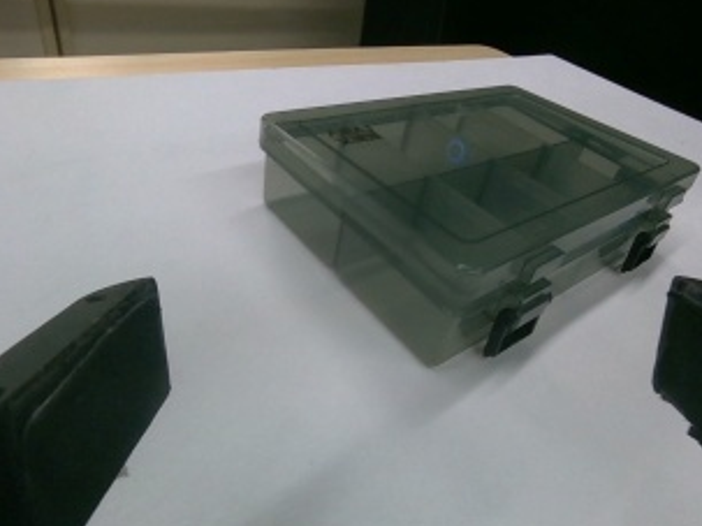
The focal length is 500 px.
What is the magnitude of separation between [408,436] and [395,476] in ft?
0.051

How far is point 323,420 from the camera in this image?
16.9cm

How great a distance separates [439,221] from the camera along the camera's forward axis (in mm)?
187

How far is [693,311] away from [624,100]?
1.739 feet

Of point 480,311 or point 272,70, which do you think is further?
point 272,70

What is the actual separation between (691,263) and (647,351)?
0.333 feet

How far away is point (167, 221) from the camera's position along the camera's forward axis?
0.773 feet

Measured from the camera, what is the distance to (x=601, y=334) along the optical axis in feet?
0.745

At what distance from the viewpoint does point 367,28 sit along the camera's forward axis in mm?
1457

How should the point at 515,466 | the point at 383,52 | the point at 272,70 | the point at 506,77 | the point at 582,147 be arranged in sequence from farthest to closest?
the point at 383,52 > the point at 506,77 > the point at 272,70 > the point at 582,147 > the point at 515,466

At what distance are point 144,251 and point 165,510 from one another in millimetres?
114

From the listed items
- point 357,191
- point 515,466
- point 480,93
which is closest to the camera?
point 515,466

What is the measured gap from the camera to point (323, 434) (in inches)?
6.51

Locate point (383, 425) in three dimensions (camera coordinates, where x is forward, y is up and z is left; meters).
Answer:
(0.172, -0.055, -0.011)

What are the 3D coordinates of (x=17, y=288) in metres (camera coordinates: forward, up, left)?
(0.190, -0.010, 0.125)

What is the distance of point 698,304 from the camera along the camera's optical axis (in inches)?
3.15

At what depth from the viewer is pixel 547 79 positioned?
528mm

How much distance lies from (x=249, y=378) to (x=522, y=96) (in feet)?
0.859

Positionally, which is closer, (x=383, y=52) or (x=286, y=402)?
(x=286, y=402)

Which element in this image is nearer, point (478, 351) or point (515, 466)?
point (515, 466)

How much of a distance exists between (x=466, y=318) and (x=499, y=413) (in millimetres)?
38

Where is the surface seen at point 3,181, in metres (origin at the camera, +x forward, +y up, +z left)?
(0.237, 0.038, 0.163)

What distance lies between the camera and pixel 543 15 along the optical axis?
1133 millimetres
